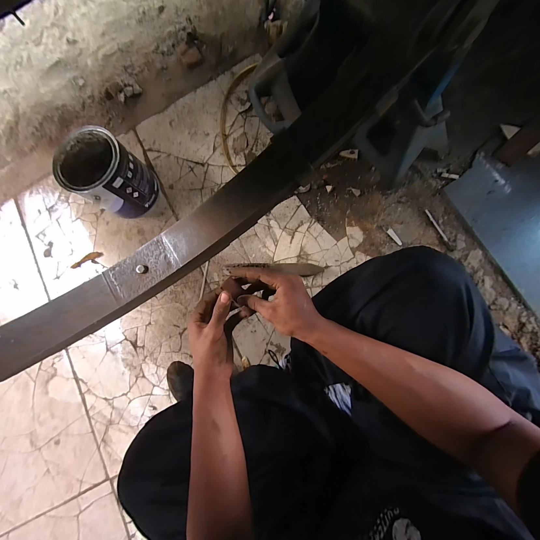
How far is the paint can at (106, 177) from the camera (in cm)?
58.7
